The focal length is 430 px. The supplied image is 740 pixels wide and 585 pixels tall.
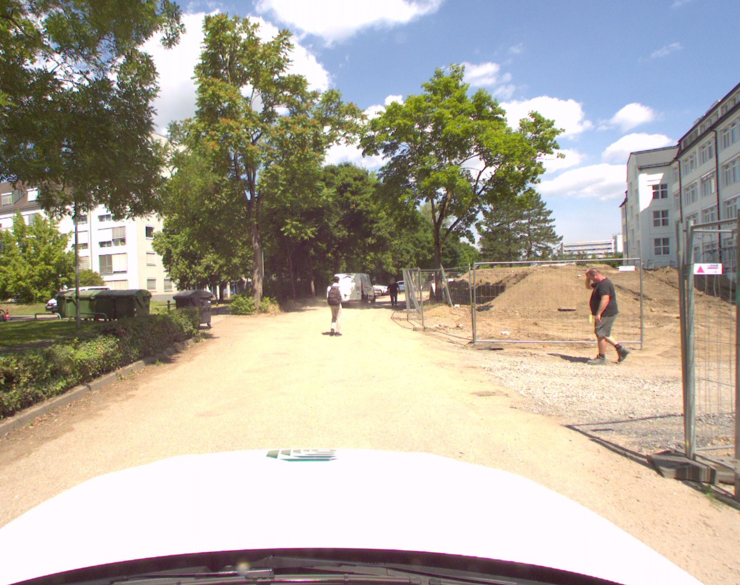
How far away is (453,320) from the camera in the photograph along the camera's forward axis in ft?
55.0

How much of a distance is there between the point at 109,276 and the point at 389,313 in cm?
4079

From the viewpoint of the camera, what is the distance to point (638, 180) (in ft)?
247

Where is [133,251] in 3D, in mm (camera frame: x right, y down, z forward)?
(-26895, -4532, 45386)

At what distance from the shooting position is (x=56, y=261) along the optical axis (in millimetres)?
33239

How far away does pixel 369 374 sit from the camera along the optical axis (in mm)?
7523

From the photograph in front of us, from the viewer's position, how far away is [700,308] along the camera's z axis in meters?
18.6

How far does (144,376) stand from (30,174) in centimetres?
355

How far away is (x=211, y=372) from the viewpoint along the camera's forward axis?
746cm

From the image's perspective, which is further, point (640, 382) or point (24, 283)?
point (24, 283)

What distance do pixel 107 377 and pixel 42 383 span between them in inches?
55.1

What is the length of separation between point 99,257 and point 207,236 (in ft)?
118

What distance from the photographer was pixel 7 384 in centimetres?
428

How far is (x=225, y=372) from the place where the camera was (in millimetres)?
7364

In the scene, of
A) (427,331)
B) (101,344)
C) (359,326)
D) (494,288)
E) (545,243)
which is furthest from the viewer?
(545,243)

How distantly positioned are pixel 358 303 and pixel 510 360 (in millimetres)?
16816

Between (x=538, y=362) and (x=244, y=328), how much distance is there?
10.1 meters

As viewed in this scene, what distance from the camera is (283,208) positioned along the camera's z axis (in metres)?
24.4

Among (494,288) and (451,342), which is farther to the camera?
(494,288)

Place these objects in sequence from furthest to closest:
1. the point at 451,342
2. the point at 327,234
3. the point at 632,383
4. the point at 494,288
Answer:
the point at 327,234
the point at 494,288
the point at 451,342
the point at 632,383

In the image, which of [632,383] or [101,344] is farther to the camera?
[632,383]

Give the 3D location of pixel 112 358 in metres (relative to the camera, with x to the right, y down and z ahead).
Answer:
(-4.23, 1.09, 6.51)

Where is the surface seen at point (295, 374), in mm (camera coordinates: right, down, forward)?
(-1328, 1419, 7507)
